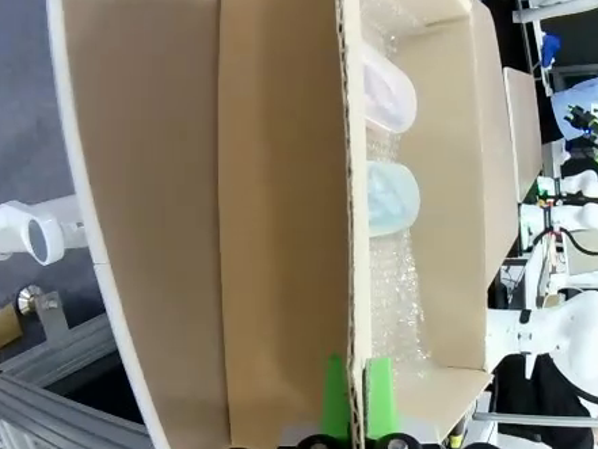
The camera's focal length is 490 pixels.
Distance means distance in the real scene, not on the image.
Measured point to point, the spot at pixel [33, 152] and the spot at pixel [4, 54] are 255 mm apart.
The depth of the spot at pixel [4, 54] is 987 mm.
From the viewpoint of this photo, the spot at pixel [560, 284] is 3131 mm away.
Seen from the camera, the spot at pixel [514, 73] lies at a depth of 2256 mm.
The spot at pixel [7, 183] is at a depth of 1006 mm.
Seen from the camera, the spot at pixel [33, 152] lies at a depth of 1062 mm.
